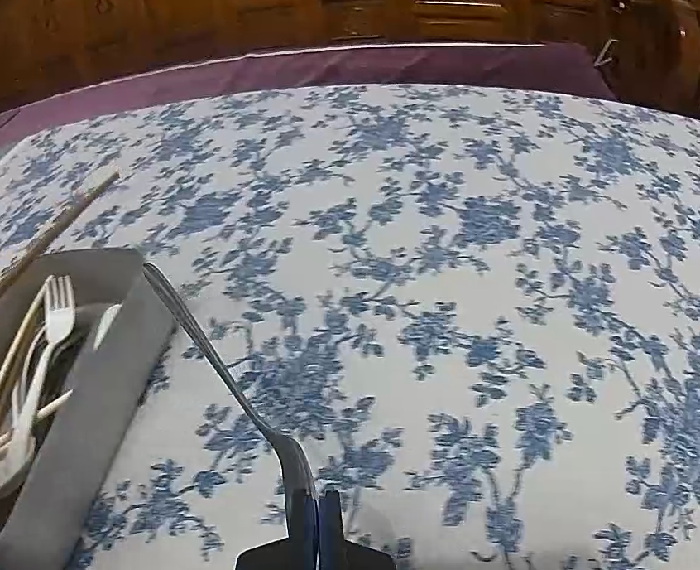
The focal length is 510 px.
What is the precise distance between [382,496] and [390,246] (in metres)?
0.19

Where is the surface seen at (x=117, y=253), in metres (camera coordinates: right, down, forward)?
(-0.151, -0.025, 0.311)

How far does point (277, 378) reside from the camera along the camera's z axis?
285 mm

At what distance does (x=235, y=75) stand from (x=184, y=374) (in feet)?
3.07

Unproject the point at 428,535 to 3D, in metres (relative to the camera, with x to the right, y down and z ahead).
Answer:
(0.037, 0.111, 0.208)

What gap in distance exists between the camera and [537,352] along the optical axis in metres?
0.28

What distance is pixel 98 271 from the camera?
326mm

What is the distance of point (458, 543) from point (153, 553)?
0.487ft

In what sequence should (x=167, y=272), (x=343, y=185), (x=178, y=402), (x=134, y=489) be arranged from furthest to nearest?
(x=343, y=185)
(x=167, y=272)
(x=178, y=402)
(x=134, y=489)

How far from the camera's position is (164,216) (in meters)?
0.43

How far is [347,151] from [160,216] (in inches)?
7.17

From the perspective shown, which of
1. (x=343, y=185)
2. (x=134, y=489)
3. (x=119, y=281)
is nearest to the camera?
(x=134, y=489)

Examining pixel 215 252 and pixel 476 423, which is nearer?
pixel 476 423

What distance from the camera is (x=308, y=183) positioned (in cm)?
43.9

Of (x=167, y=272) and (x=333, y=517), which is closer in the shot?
(x=333, y=517)

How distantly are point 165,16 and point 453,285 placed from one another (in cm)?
128.3

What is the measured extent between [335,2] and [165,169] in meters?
0.85

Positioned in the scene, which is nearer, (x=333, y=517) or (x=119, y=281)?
(x=333, y=517)

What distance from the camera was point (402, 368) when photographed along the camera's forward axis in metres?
0.28

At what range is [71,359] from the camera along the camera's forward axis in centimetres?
31.2

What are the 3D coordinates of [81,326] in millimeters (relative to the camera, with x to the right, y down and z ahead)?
(-195, 24, 335)

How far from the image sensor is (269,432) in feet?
0.82

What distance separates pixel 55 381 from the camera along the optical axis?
0.979 feet
